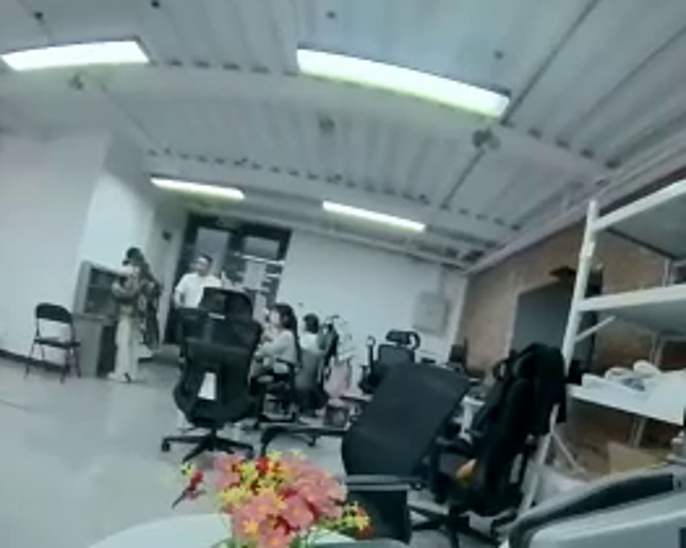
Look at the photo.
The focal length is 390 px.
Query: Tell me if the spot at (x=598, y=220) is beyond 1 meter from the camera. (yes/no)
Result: Yes
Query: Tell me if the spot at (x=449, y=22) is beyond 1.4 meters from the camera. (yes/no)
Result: Yes
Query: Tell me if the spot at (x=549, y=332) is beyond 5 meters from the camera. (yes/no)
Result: No
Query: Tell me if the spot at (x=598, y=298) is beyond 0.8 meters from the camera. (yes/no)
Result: Yes
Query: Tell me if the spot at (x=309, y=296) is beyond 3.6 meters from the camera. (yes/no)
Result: Yes
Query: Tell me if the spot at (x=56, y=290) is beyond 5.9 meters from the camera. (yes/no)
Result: No
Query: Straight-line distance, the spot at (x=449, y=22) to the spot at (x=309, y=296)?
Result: 3.63 meters
